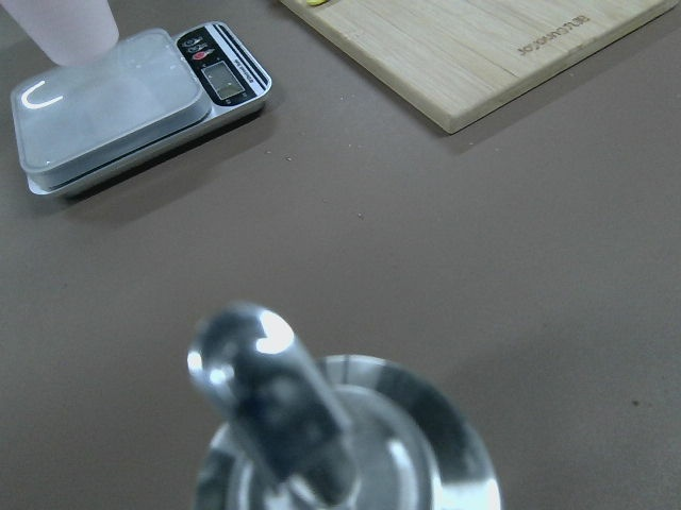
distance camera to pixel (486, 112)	0.36m.
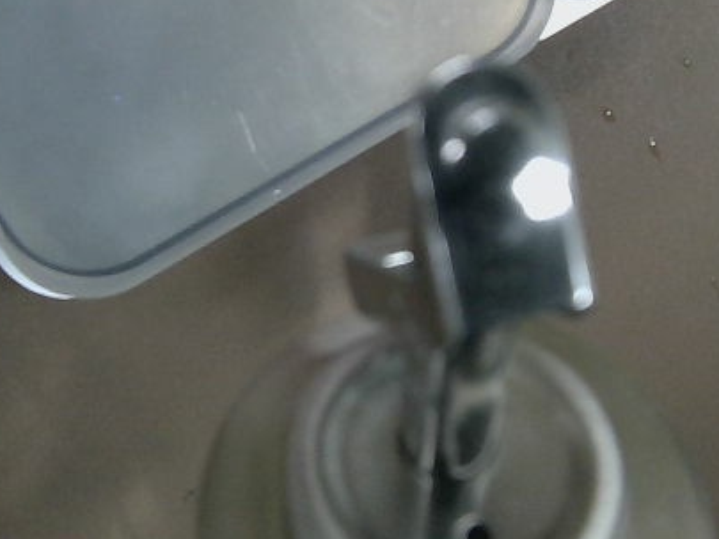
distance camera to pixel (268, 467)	0.15m.
